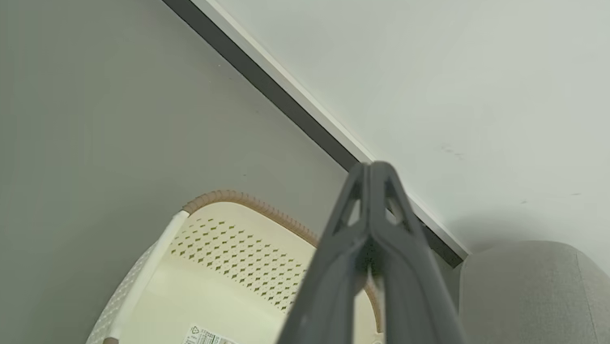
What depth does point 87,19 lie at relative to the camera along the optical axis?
1.785ft

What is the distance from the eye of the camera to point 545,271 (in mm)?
623

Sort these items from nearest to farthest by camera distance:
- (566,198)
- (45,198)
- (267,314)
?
(45,198)
(267,314)
(566,198)

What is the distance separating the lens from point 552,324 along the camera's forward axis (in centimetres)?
56.2

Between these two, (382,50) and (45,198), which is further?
(382,50)

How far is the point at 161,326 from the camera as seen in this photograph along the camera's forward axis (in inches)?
18.89

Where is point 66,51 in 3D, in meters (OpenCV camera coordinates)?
(-0.291, -0.148, 0.511)

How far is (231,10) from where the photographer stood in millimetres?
620

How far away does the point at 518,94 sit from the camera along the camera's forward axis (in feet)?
1.913

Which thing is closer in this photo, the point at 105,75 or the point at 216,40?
the point at 105,75

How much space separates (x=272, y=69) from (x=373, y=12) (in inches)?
7.99

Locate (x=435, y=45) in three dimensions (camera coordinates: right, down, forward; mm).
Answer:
(194, -191, 565)

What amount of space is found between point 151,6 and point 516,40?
55.0 cm

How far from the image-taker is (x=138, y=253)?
492 mm

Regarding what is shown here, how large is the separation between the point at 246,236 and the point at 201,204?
0.090 meters

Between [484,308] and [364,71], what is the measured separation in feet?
1.461

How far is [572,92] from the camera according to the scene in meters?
0.553

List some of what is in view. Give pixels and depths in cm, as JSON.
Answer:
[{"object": "basket", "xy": [146, 333], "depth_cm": 46.7}]
